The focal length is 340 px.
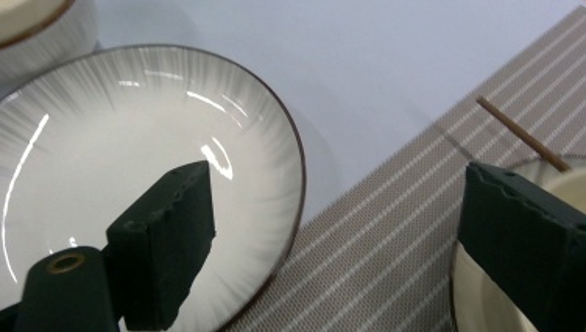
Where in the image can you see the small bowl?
(491,287)

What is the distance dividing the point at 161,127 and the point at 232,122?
0.046 meters

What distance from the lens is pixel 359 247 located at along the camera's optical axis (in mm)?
199

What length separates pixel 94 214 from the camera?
0.635ft

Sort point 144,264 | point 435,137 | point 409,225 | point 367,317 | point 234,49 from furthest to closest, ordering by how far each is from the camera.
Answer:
1. point 234,49
2. point 435,137
3. point 409,225
4. point 367,317
5. point 144,264

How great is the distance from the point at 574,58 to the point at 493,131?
12.3 cm

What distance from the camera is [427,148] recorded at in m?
0.232

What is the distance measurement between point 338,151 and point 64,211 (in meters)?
0.167

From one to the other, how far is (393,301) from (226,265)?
0.093 metres

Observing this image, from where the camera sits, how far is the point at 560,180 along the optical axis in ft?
0.466

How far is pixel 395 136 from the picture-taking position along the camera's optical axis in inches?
9.31

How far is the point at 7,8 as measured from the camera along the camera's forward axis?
17.0cm

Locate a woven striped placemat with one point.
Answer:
[382, 233]

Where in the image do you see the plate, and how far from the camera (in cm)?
(94, 155), 20.9 cm

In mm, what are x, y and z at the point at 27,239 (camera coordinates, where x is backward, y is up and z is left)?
(-183, -39, 140)

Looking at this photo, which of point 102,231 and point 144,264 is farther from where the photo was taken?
point 102,231

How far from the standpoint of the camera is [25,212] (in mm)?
189

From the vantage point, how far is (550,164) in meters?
0.191

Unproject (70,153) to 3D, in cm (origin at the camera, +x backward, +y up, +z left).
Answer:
(-20.7, 0.8, 13.3)

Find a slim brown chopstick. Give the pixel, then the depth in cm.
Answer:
[522,136], 22.3 cm

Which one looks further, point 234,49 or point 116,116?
point 234,49
